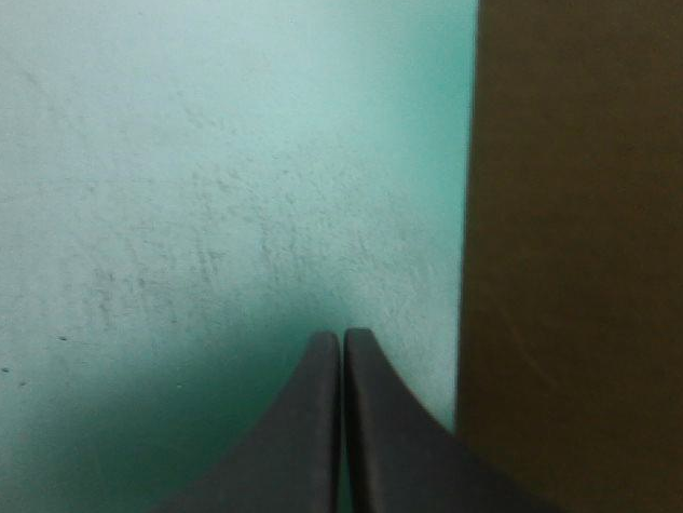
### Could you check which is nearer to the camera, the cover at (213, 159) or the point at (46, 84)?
The point at (46, 84), I think.

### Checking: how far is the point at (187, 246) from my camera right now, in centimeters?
Close to 35.9 centimeters.

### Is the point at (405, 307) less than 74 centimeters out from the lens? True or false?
true

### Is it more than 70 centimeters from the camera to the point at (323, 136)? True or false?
false

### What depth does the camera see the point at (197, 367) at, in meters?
The depth is 0.334 meters.

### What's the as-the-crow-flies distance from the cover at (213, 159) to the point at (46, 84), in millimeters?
Just about 115 millimeters.

